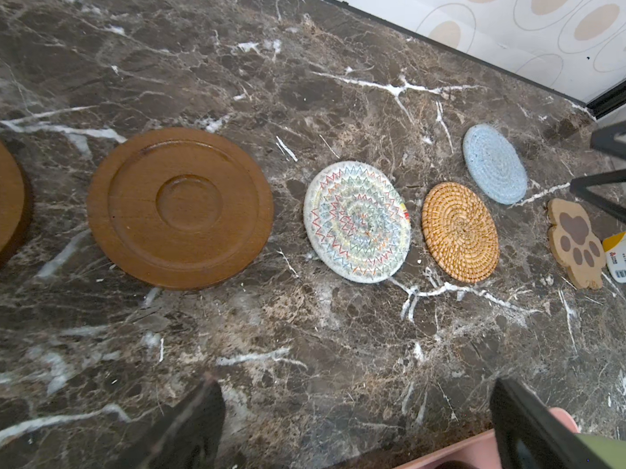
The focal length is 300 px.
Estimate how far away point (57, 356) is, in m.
0.16
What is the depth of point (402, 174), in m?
0.31
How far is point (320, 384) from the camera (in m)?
0.22
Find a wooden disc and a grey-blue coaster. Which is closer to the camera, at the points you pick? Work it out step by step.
Wooden disc: pixel (180, 200), depth ≈ 20.4 cm
Grey-blue coaster: pixel (495, 167), depth ≈ 38.2 cm
Comparison: 20.4 < 38.2
Closer: wooden disc
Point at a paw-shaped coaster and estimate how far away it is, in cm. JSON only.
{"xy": [575, 244], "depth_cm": 40.9}
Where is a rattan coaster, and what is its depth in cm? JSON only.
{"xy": [460, 231], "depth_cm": 31.9}
